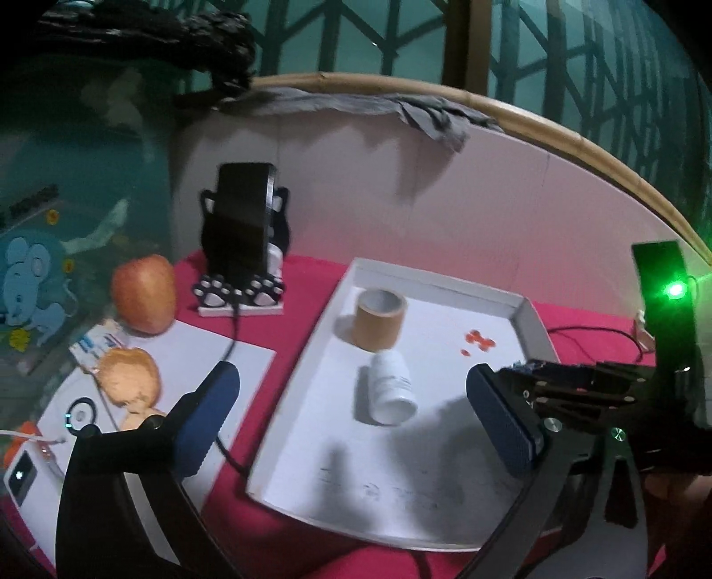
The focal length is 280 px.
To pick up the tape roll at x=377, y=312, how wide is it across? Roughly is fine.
2 inches
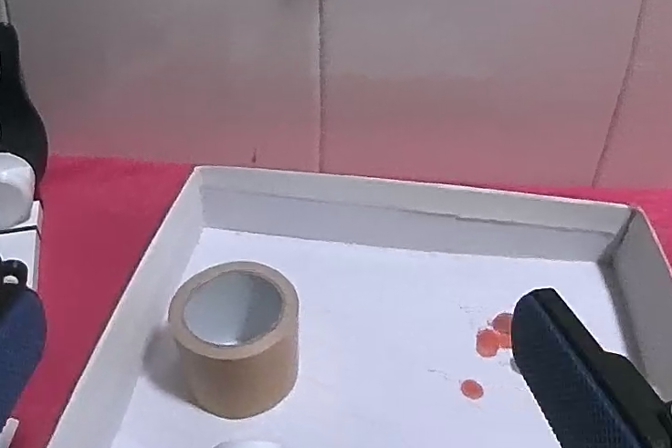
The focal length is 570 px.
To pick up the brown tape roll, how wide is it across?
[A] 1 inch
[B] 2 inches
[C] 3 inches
[B]
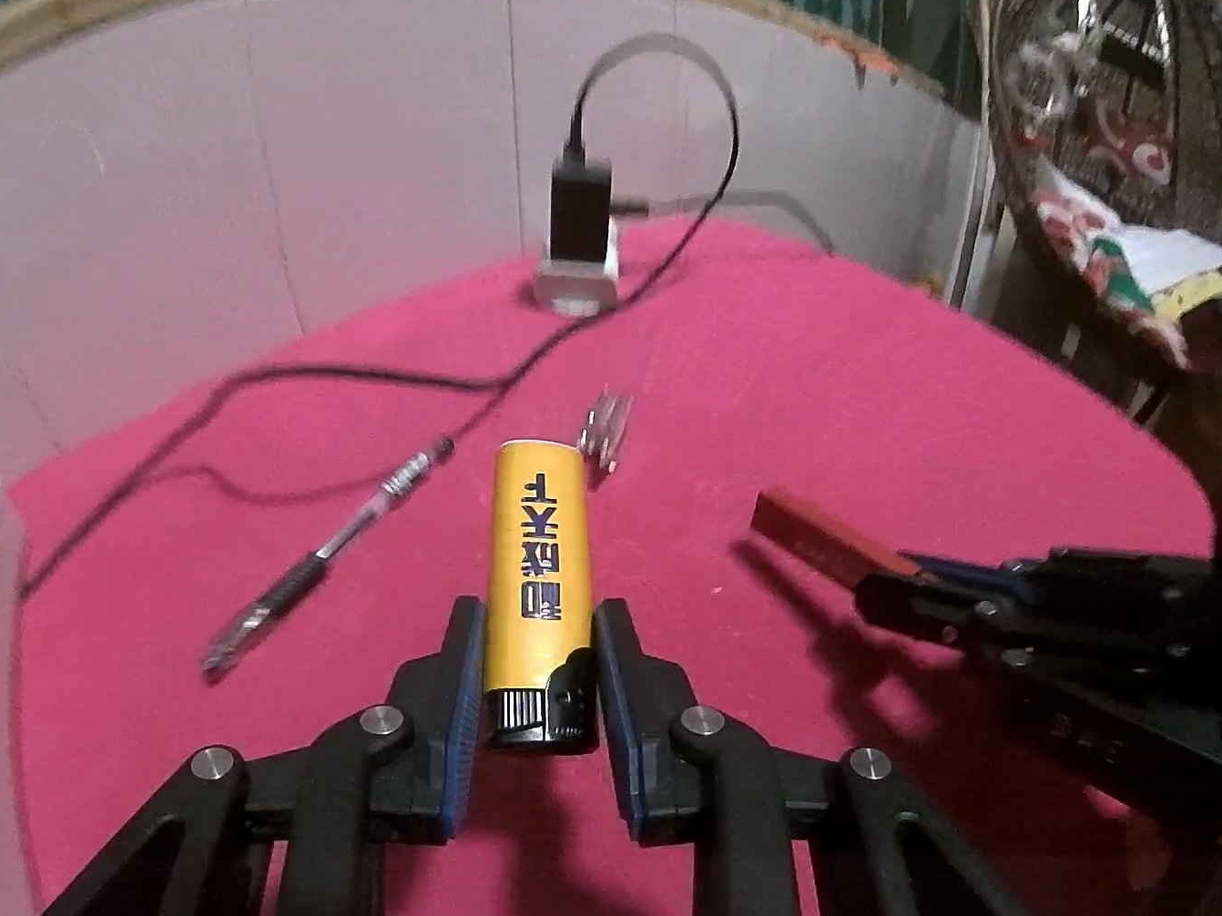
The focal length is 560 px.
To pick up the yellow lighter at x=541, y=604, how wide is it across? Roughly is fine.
1 inch
